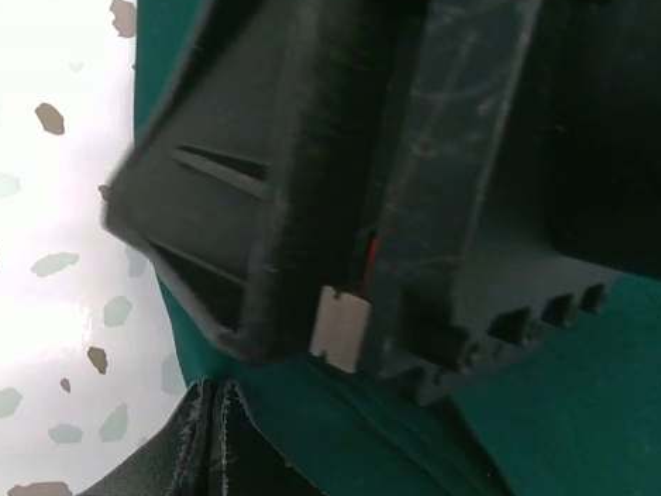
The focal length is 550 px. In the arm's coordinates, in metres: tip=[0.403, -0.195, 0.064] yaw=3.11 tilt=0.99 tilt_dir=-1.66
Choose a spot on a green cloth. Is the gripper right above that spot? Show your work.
Green cloth: at (582, 426)
Spot straight below the gripper: (211, 389)
Error right in the image ≈ 0.132 m
Error up in the image ≈ -0.013 m
Image right, in the arm's axes = (cos(yaw), sin(yaw)) = (cos(3.11), sin(3.11)) = (-1.000, 0.032)
Image up, in the arm's axes = (-sin(yaw), cos(yaw)) = (-0.032, -1.000)
Move = error right × image right + error up × image up = 0.132 × (-1.000, 0.032) + (-0.013) × (-0.032, -1.000) = (-0.132, 0.017) m
Target = tip + move = (0.403, -0.195) + (-0.132, 0.017) = (0.271, -0.178) m
Distance to move = √((-0.132)² + 0.017²) = 0.133 m
Lined up (within 0.02 m)? 0.133 ≥ 0.02, so no
